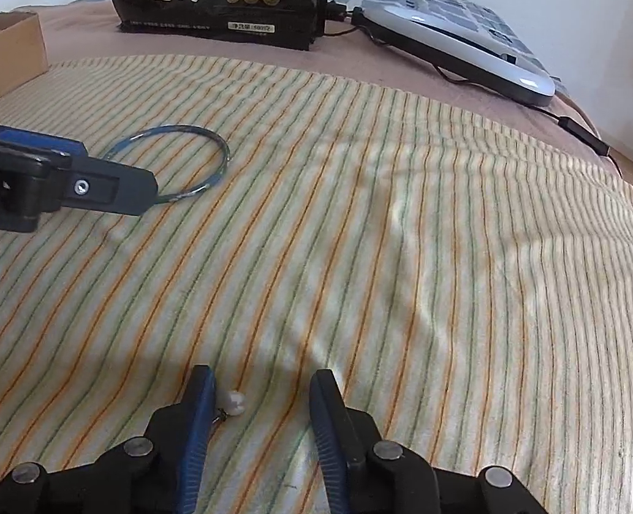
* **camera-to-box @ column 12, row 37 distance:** 20.1 centimetres
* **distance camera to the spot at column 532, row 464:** 11.0 centimetres
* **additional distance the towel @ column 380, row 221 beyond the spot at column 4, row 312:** 6.0 centimetres
